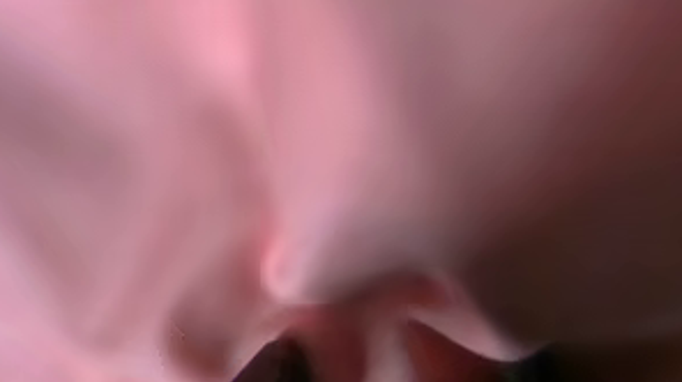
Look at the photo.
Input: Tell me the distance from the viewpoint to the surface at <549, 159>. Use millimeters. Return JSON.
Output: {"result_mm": 83}
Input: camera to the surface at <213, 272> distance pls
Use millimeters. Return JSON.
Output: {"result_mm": 106}
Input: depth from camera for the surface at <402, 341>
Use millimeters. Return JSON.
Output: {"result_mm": 95}
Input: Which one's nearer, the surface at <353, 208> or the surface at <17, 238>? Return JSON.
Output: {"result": "surface at <353, 208>"}
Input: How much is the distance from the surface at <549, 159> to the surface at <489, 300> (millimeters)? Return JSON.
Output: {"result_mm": 20}
